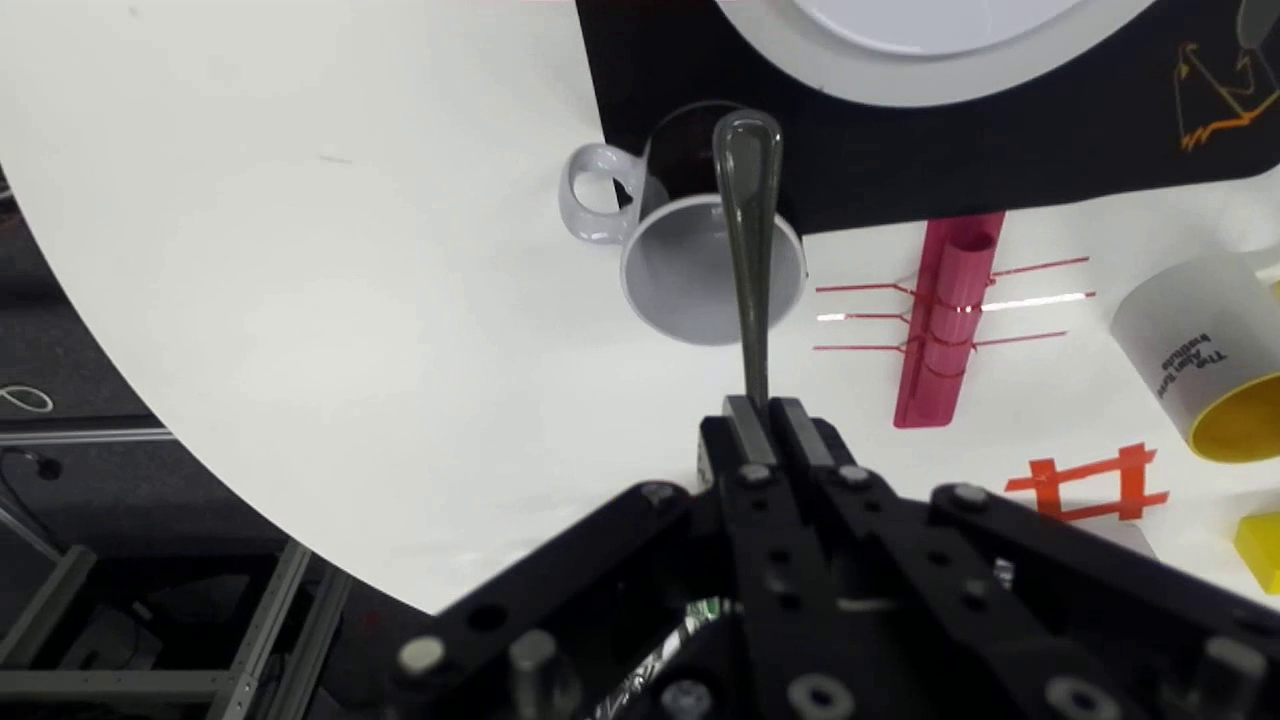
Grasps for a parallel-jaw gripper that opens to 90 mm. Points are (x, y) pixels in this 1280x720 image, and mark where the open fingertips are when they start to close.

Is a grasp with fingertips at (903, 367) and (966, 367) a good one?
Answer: Yes

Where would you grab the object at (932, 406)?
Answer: [[903, 343], [978, 337]]

